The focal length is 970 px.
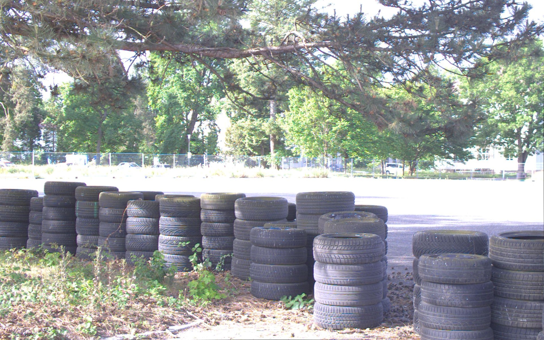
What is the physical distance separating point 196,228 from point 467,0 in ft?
14.4

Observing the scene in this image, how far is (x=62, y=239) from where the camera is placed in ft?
46.6

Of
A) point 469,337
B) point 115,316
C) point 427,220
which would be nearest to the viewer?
point 469,337

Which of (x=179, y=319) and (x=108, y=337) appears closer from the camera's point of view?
(x=108, y=337)

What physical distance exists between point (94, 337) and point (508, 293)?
328 cm

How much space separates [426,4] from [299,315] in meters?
4.26

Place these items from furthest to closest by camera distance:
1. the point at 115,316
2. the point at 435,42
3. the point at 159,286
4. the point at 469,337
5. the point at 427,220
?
the point at 427,220 > the point at 435,42 > the point at 159,286 > the point at 115,316 > the point at 469,337

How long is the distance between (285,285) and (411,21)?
11.7ft

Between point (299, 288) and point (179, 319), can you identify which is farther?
point (299, 288)

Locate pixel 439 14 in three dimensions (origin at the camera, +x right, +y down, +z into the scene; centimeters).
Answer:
(203, -181, 1165)

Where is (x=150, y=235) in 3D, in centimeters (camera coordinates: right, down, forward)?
(-159, 92, 1290)

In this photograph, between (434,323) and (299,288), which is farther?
(299,288)

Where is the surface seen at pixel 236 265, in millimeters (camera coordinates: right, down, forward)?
(-426, 1221, 12127)

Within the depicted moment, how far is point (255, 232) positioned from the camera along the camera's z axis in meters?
11.7

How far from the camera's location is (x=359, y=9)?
11.5 meters

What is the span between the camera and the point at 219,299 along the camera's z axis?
9856mm

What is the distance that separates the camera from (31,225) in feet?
49.9

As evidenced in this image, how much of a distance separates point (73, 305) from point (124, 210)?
494 cm

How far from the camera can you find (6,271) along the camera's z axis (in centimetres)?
1067

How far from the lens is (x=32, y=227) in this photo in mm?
15092

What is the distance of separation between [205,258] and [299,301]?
8.48ft

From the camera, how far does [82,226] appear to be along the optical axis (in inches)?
557

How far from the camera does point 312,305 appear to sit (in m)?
9.79
